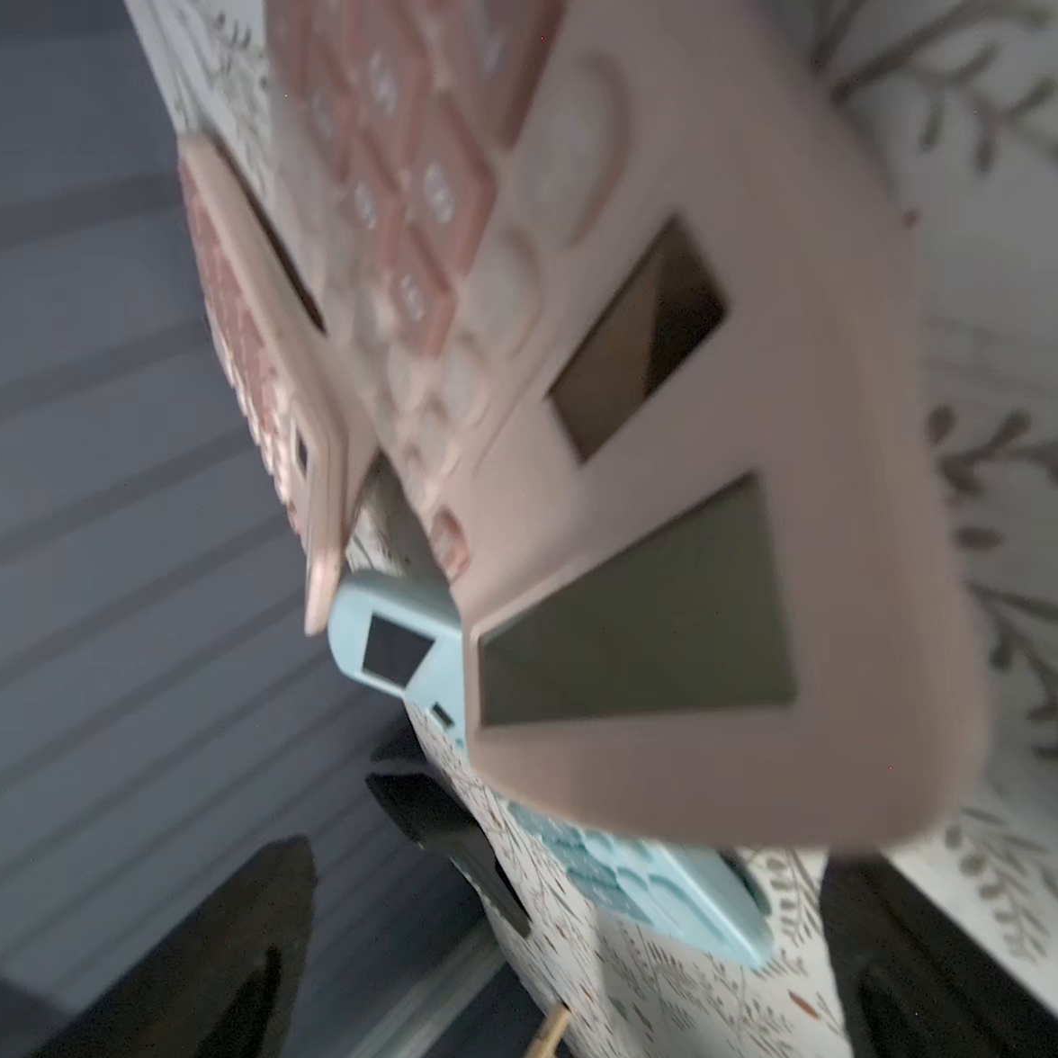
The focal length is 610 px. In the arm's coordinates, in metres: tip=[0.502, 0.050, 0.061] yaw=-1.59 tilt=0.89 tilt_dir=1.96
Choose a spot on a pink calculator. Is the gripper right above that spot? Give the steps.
Pink calculator: pixel (314, 436)
Going straight down, the gripper lands at: (764, 684)
Error right in the image ≈ -0.136 m
Error up in the image ≈ -0.004 m
Image right, in the arm's axes = (cos(yaw), sin(yaw)) = (cos(-1.59), sin(-1.59)) = (-0.019, -1.000)
Image up, in the arm's axes = (-sin(yaw), cos(yaw)) = (1.000, -0.019)
Move = error right × image right + error up × image up = -0.136 × (-0.019, -1.000) + (-0.004) × (1.000, -0.019) = (-0.001, 0.136) m
New position = tip + move = (0.502, 0.050) + (-0.001, 0.136) = (0.501, 0.186) m
Length of the move = √((-0.001)² + 0.136²) = 0.136 m
Lined up (within 0.02 m)? 0.136 ≥ 0.02, so no
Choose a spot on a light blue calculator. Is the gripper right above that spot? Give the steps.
Light blue calculator: pixel (667, 886)
Going straight down, the gripper lands at: (764, 684)
Error right in the image ≈ 0.000 m
Error up in the image ≈ -0.071 m
Image right, in the arm's axes = (cos(yaw), sin(yaw)) = (cos(-1.59), sin(-1.59)) = (-0.019, -1.000)
Image up, in the arm's axes = (-sin(yaw), cos(yaw)) = (1.000, -0.019)
Move = error right × image right + error up × image up = 0.000 × (-0.019, -1.000) + (-0.071) × (1.000, -0.019) = (-0.071, 0.001) m
New position = tip + move = (0.502, 0.050) + (-0.071, 0.001) = (0.431, 0.051) m
Length of the move = √((-0.071)² + 0.001²) = 0.071 m
Lined up (within 0.02 m)? 0.071 ≥ 0.02, so no
